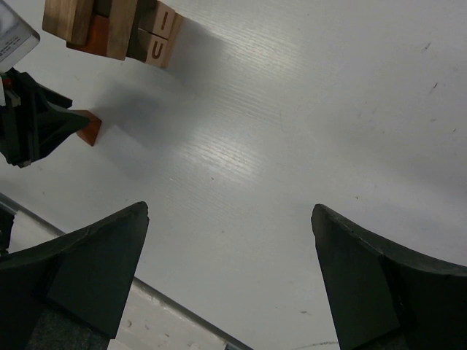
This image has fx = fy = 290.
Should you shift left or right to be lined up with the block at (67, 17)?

left

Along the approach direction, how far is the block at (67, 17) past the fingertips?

~14 cm

